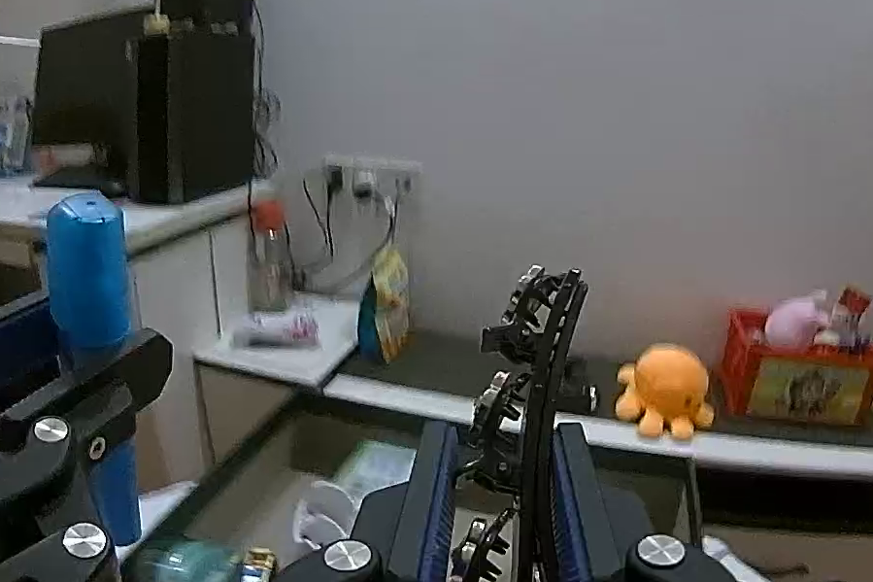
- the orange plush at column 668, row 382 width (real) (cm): 15.3
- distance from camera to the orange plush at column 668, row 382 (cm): 103.3
